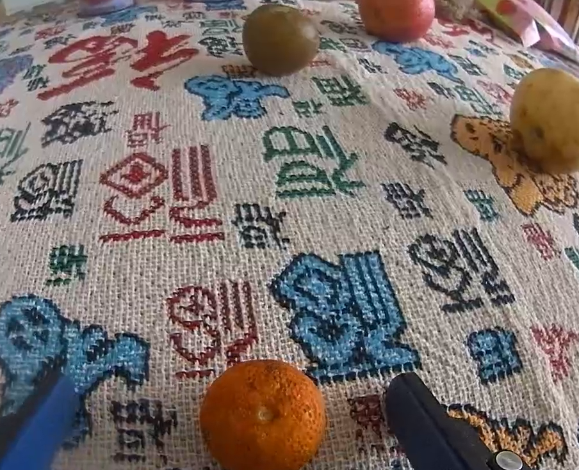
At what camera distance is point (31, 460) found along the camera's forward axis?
6.4cm

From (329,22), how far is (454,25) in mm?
187

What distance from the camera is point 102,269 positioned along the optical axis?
0.132 metres

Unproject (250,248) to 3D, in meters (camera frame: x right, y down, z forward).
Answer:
(-0.014, 0.005, 0.145)

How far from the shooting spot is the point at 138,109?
0.671 feet

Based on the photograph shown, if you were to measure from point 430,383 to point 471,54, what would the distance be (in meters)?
0.348

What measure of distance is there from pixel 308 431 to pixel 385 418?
1.36 inches

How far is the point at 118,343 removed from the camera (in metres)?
0.114

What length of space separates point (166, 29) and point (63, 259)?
249 millimetres

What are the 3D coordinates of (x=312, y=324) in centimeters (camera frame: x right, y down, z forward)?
(0.8, 2.9, 12.8)

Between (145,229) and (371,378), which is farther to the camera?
(145,229)

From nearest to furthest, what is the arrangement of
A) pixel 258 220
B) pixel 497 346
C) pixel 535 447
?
pixel 535 447 < pixel 497 346 < pixel 258 220

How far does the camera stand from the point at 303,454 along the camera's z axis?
0.084m

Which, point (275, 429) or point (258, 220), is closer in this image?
point (275, 429)

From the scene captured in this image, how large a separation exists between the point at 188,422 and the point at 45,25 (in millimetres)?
433

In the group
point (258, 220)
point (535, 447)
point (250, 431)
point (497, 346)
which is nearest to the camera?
point (250, 431)

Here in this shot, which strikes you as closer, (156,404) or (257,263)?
(156,404)

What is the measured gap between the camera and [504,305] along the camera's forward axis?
0.458ft

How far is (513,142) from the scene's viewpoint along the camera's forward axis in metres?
0.226

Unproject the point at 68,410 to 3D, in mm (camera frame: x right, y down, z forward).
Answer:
(-60, 48, 89)

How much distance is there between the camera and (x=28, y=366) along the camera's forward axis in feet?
0.337

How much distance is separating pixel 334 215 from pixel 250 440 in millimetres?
101

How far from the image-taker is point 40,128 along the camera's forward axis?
18.9cm
